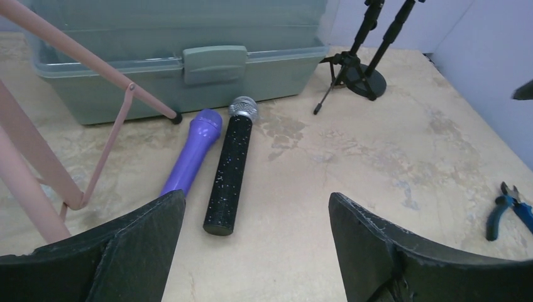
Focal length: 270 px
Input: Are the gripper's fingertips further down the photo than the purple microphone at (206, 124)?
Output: yes
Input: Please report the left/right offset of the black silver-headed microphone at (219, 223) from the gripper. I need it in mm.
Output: 56 millimeters to the left
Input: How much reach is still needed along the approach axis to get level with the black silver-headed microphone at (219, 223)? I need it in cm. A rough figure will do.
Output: approximately 8 centimeters
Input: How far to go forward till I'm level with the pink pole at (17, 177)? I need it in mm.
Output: approximately 13 millimeters
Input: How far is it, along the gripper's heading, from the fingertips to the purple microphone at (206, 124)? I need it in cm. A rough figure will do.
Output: approximately 22 centimeters
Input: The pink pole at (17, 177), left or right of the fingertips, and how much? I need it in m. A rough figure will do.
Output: 0.14 meters to the left
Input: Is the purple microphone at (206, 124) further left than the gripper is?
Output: yes
